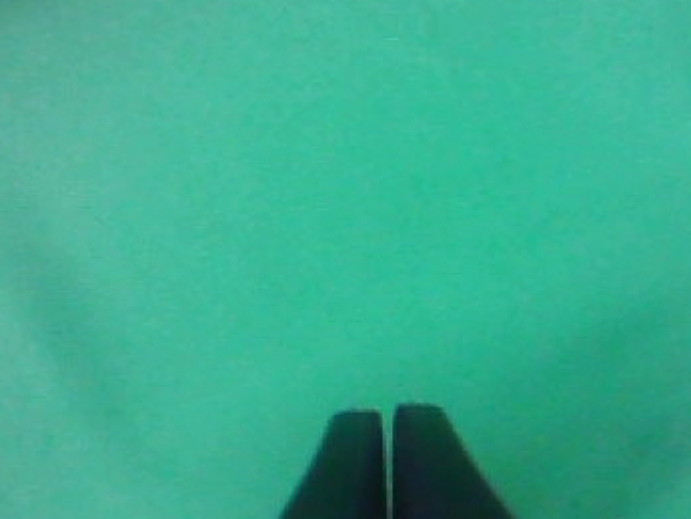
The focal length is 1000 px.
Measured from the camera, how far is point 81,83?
0.21 m

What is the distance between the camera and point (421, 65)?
0.706 ft

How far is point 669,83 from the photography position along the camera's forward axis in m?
0.22

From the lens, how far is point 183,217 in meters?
0.21

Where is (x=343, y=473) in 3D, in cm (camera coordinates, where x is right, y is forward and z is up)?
(0.0, 9.9, -2.1)

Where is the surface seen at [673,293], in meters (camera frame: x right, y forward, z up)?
(0.072, 0.220, -0.007)

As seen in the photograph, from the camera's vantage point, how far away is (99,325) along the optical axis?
21.0 centimetres

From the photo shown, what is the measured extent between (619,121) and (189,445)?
11.6cm

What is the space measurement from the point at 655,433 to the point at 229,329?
0.10 metres

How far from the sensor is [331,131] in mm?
213

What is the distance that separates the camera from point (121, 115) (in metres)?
0.21

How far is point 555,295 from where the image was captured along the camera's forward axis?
8.59 inches

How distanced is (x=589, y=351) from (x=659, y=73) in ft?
0.21

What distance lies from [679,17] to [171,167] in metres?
0.12

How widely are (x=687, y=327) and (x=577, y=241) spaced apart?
0.03m

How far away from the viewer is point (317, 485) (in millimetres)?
98

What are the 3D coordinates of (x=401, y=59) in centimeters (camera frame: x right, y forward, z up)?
(1.2, 21.5, 4.3)

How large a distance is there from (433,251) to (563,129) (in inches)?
1.56
